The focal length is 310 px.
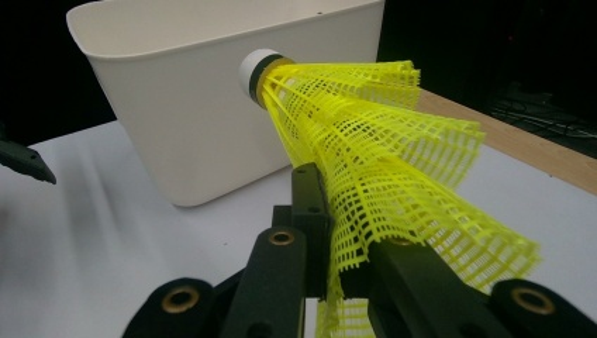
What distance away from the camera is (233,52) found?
8.28 inches

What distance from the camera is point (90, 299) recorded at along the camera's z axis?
0.727 feet

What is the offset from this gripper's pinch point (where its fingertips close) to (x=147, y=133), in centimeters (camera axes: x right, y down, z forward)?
(-11.7, -3.2, 10.6)

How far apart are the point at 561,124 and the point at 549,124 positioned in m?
0.052

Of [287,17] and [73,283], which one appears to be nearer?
[73,283]

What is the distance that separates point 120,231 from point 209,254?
0.287 ft

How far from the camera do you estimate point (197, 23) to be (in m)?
0.344

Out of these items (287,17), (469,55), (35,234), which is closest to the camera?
(35,234)

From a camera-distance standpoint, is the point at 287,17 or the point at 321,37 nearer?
the point at 321,37

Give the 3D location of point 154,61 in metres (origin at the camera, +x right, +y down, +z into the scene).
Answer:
(-0.087, -0.065, 0.185)

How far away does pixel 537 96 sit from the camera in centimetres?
151.2

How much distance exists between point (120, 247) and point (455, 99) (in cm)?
149.3

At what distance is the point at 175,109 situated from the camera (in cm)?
21.2

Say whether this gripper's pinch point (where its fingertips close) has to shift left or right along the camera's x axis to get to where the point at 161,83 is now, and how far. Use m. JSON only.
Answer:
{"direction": "left", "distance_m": 0.096}

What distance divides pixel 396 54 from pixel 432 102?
107.9 centimetres

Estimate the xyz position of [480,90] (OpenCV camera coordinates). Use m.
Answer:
(0.802, -0.342, 1.334)

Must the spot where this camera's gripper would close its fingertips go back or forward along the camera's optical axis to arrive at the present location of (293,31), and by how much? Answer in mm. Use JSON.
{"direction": "forward", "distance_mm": 116}

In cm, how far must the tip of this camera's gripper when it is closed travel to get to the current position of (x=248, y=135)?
16.2

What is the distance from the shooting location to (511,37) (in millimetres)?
1175

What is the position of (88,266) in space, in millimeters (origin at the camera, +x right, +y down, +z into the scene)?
(-167, 78, 242)

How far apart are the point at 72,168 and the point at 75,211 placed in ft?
0.245

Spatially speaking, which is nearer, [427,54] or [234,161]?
[234,161]

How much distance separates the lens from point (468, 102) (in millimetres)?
1388

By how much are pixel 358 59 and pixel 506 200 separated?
0.619 ft

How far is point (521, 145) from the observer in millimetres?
363

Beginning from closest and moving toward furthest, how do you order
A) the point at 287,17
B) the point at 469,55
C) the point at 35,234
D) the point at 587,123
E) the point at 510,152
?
the point at 35,234 < the point at 510,152 < the point at 287,17 < the point at 469,55 < the point at 587,123

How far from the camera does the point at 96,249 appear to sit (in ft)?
0.833
